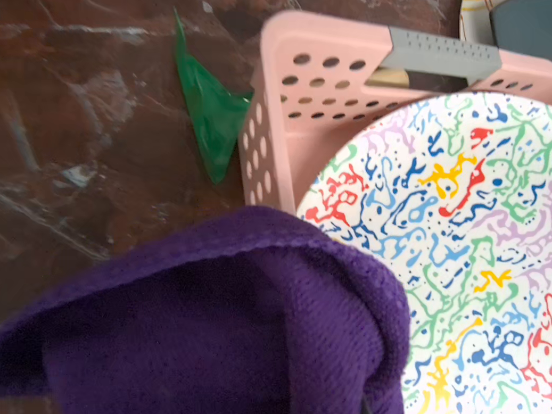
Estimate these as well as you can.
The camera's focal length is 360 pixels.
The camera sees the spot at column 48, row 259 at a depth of eighteen centimetres.
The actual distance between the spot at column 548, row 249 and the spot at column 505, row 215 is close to three centimetres.
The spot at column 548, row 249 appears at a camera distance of nineteen centimetres.
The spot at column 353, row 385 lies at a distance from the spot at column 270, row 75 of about eleven centimetres.
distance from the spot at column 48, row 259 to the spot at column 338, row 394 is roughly sixteen centimetres
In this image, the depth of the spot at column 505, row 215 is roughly twenty centimetres.
